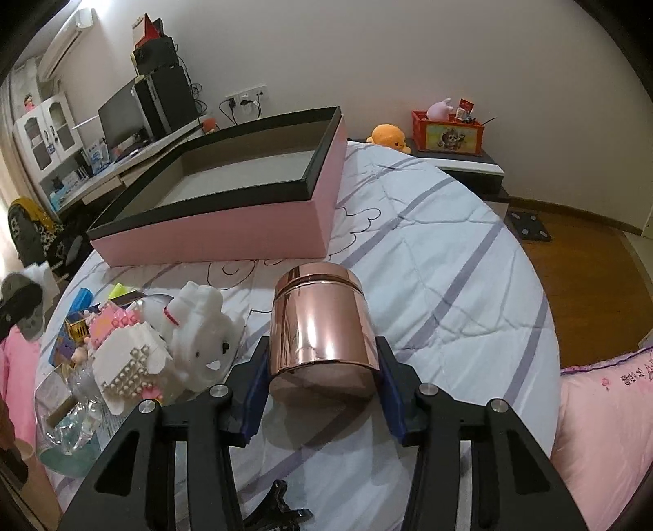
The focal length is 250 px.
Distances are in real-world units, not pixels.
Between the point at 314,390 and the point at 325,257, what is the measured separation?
96 mm

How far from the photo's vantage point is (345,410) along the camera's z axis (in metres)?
0.100

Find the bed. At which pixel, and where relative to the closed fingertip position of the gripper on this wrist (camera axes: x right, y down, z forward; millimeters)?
(429, 253), offset (69, -53, 23)

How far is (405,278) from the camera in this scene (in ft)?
0.470

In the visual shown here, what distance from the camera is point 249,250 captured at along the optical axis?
0.175 meters

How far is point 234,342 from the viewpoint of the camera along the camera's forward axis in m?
0.131

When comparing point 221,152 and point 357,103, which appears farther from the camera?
point 357,103

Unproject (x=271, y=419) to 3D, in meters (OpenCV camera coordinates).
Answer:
(-0.023, 0.065, 0.103)

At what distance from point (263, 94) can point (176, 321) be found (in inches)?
53.83

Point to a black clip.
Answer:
(282, 511)

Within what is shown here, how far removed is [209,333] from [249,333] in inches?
1.25

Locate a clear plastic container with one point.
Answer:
[65, 413]

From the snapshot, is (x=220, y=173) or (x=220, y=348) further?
(x=220, y=173)

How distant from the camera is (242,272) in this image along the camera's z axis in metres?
0.174

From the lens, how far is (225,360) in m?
0.123

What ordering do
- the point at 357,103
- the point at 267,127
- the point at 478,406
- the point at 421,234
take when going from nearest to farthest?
the point at 478,406, the point at 421,234, the point at 267,127, the point at 357,103

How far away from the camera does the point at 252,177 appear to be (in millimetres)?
280

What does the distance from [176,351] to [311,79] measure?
1320mm

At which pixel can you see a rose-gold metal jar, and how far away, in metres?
(320,323), 0.088 metres

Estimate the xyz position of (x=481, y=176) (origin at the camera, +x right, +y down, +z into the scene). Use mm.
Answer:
(678, -436, 843)

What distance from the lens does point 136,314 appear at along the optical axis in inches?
3.74
